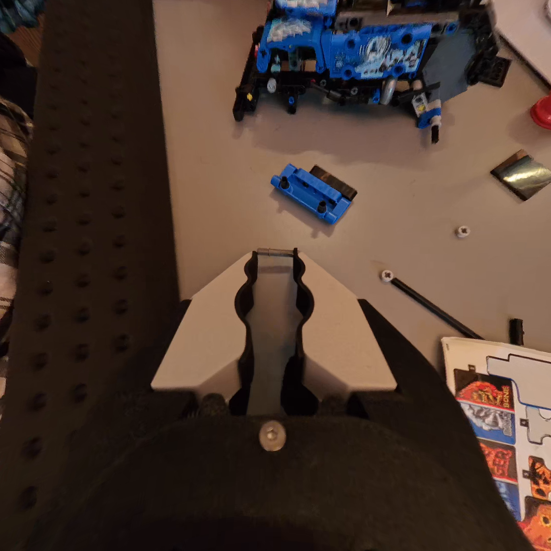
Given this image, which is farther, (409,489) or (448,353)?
(448,353)

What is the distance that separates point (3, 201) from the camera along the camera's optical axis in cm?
14.8

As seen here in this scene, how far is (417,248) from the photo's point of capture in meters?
0.164

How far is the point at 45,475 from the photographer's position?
116 millimetres

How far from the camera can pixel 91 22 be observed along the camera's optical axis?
21.1cm

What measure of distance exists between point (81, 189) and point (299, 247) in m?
0.159

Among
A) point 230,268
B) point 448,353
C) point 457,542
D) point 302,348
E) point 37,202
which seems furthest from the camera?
point 37,202

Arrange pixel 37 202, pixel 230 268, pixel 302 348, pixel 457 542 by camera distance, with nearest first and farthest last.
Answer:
pixel 457 542 → pixel 302 348 → pixel 230 268 → pixel 37 202

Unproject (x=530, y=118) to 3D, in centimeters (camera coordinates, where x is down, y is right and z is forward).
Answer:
(-13.0, 21.0, 19.1)

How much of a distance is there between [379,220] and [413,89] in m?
0.099

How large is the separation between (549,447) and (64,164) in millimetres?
348

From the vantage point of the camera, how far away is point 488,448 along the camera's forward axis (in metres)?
0.123

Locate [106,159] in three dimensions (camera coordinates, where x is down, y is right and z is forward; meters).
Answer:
(-0.085, -0.124, 0.169)

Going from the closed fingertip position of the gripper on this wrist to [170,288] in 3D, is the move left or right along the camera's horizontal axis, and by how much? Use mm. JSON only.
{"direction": "left", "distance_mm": 70}

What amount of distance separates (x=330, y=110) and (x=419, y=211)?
0.116 m

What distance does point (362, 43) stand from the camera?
0.468 ft

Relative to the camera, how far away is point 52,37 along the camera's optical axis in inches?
8.11

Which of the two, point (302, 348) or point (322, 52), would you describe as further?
point (322, 52)

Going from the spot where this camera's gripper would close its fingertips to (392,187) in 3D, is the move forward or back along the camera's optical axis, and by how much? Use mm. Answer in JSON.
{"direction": "forward", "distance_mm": 26}

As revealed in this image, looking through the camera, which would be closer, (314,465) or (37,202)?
(314,465)

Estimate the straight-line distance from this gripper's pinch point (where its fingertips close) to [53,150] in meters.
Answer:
0.185

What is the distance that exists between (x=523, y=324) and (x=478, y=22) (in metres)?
0.186

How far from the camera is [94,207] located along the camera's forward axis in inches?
6.24

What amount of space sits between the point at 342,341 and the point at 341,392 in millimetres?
17

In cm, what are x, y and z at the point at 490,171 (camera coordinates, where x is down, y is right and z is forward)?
(-8.0, 16.5, 17.7)

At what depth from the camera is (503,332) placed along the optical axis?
146mm

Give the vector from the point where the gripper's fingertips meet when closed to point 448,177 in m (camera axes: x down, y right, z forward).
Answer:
(-0.061, 0.133, 0.026)
